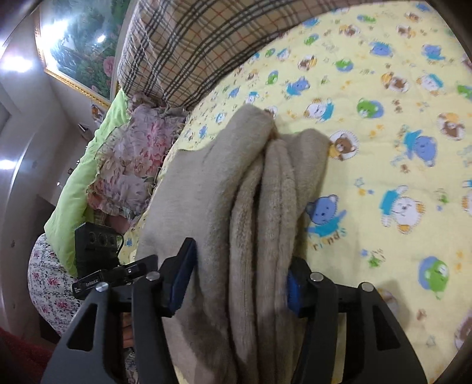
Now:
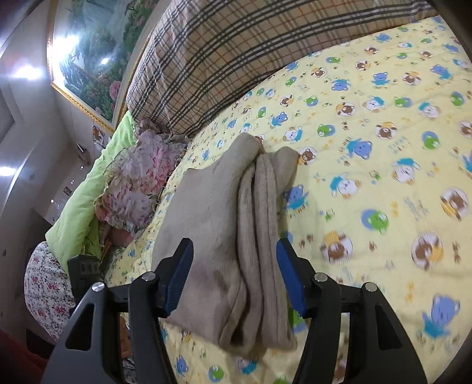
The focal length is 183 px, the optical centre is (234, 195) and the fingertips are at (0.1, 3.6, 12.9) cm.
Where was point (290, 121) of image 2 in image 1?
[314, 90]
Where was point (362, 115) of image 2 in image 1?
[418, 95]
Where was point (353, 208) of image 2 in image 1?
[410, 251]
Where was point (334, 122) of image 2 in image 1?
[381, 98]
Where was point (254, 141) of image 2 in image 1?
[263, 117]
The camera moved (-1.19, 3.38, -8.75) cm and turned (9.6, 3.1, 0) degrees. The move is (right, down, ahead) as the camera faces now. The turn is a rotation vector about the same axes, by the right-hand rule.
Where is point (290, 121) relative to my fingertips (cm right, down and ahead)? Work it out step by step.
In image 1: (314, 90)
Lens distortion: too large to triangulate
Depth by eye ≈ 28.3 cm
Right of the camera ≈ 9.5 cm
Down from the camera ≈ -12.4 cm
Offset = (right, down, depth) − fingertips = (9.5, -12.4, 28.3) − (0.1, 3.6, 12.9) = (9.4, -16.0, 15.4) cm
If I closed now, would that point be between the fingertips? no
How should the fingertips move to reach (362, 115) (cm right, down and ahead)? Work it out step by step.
In image 1: (418, 95)
Lens distortion: too large to triangulate
Depth by eye ≈ 19.2 cm
Right of the camera ≈ 17.9 cm
Down from the camera ≈ -11.2 cm
Offset = (right, down, depth) − fingertips = (17.9, -11.2, 19.2) − (0.1, 3.6, 12.9) = (17.8, -14.8, 6.3) cm
If I closed now, would that point be between the fingertips? no
